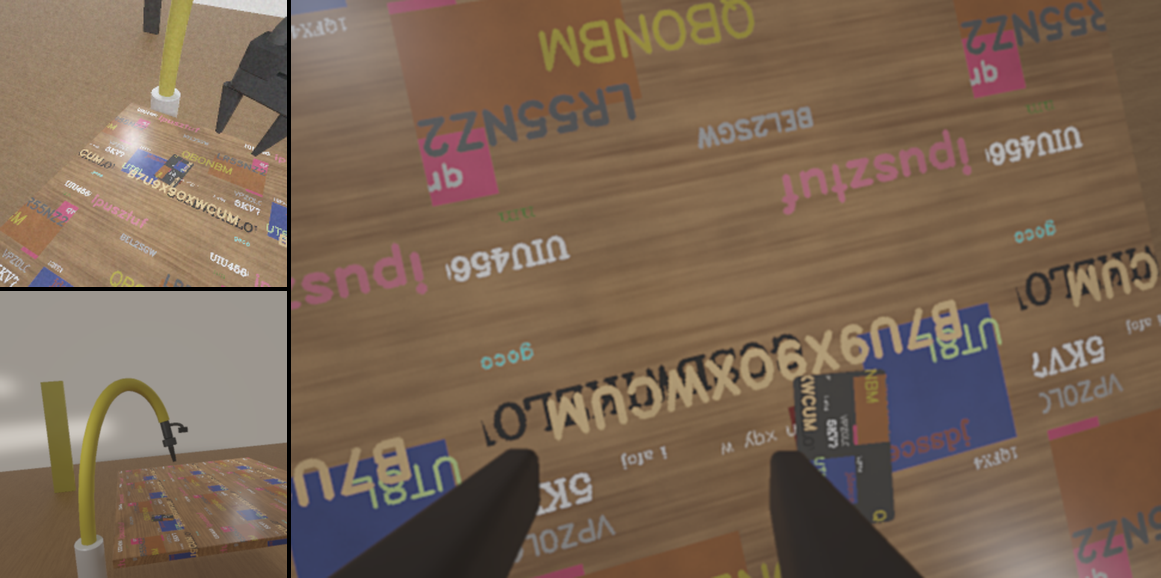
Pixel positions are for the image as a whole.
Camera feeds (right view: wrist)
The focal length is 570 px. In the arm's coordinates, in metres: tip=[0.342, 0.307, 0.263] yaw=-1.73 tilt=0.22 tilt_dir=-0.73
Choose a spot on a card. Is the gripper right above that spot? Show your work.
Card: at (848, 437)
Going straight down, the gripper lands at: (643, 341)
Offset right in the picture ~ 0.114 m
Offset up in the picture ~ -0.055 m
Picture right, in the arm's axes = (cos(yaw), sin(yaw)) = (cos(-1.73), sin(-1.73)) = (-0.159, -0.987)
Picture up, in the arm's axes = (-sin(yaw), cos(yaw)) = (0.987, -0.159)
Move = offset right * picture right + offset up * picture up = 0.114 * (-0.159, -0.987) + (-0.055) * (0.987, -0.159) = (-0.072, -0.104) m
Target = tip + move = (0.342, 0.307) + (-0.072, -0.104) = (0.270, 0.203) m
Distance to move = sqrt((-0.072)**2 + (-0.104)**2) = 0.126 m
Lined up (within 0.02 m)? 0.126 >= 0.02, so no
